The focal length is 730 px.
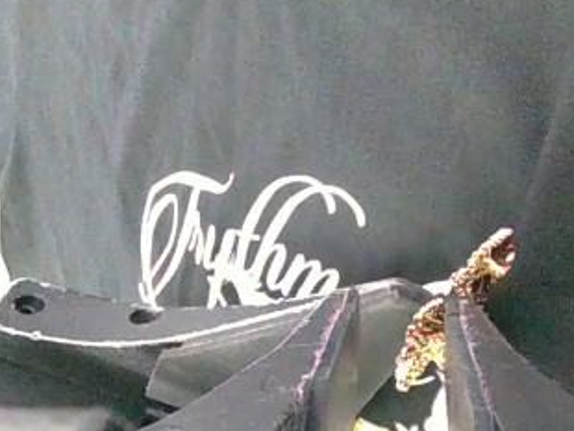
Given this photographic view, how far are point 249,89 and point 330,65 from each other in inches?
1.64

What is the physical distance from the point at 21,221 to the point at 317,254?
25.1 cm

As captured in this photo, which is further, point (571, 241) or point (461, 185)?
point (461, 185)

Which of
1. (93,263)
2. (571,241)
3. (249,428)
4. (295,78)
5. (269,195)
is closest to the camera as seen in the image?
(249,428)

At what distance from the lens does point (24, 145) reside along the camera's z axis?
40.6 centimetres

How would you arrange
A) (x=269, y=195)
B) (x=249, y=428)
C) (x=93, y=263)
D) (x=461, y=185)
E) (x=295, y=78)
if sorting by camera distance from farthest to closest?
(x=93, y=263), (x=269, y=195), (x=295, y=78), (x=461, y=185), (x=249, y=428)

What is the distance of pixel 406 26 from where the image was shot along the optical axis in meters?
0.181

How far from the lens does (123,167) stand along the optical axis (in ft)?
1.059

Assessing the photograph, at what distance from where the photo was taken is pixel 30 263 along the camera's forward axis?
430mm

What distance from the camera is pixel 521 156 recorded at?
15.9cm

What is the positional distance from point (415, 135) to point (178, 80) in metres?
0.119

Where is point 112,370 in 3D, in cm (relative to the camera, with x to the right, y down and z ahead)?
(-4.6, 4.2, 20.5)

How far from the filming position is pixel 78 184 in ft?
1.196

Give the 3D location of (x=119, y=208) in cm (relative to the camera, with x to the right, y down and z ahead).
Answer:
(-7.1, -0.3, 33.1)

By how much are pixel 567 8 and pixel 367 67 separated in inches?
2.45

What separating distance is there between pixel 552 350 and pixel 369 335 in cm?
4.7

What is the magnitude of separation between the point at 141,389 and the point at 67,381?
2.1 centimetres

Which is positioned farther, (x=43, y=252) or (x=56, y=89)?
(x=43, y=252)

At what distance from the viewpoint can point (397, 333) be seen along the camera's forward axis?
0.181 metres

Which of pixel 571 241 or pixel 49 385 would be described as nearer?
pixel 571 241

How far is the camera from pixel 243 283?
0.858 ft

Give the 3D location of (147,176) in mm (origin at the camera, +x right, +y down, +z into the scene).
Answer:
(-55, -16, 307)

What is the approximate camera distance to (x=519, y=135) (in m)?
0.159
